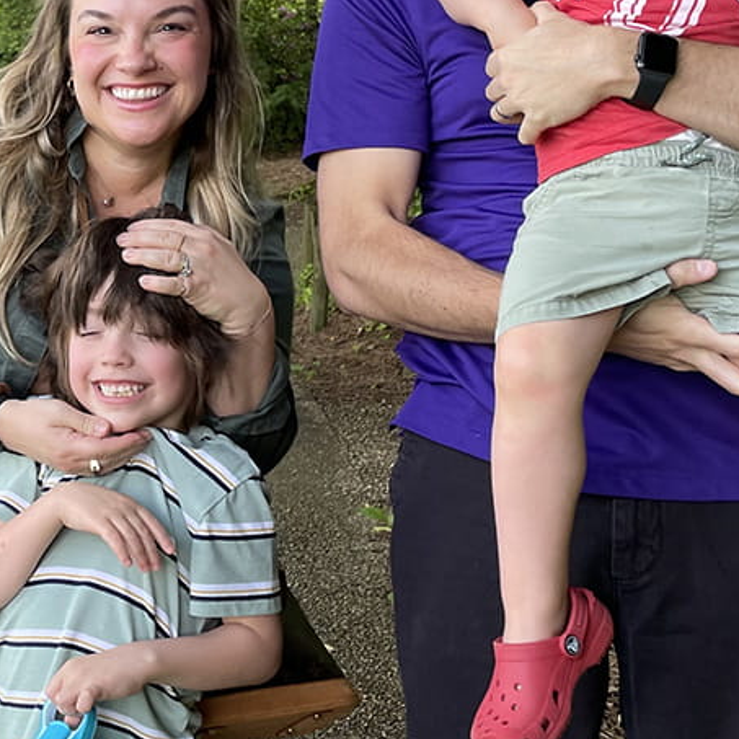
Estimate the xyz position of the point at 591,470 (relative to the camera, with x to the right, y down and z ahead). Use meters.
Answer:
(0.33, 0.15, 2.03)

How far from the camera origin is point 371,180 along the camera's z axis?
84.3 inches

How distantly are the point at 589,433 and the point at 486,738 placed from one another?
0.47 m

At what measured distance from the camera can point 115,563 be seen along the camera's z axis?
200cm

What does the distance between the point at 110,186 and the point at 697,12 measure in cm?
97

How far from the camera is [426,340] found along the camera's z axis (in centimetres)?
222

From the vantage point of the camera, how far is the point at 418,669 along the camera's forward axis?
7.16 ft

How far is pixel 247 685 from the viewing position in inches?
82.7

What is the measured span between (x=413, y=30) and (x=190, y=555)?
2.85ft

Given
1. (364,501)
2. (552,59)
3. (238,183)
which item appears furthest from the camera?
(364,501)

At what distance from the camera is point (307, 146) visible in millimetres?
2225

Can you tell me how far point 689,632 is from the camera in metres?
2.01

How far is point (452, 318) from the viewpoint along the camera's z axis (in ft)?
6.71

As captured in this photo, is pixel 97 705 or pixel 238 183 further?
pixel 238 183

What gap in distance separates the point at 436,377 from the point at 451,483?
179 mm

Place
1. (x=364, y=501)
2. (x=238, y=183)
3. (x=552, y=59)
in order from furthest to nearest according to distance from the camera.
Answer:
(x=364, y=501), (x=238, y=183), (x=552, y=59)

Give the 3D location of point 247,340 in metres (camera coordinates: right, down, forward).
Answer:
(-0.19, -0.05, 2.22)

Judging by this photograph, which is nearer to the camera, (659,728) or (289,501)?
(659,728)

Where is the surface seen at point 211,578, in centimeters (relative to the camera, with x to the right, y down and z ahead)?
(-23, 30, 202)

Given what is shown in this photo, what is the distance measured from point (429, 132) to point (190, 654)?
34.1 inches

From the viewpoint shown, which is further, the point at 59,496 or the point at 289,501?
the point at 289,501

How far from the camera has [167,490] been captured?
204 cm

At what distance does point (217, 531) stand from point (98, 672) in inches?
10.1
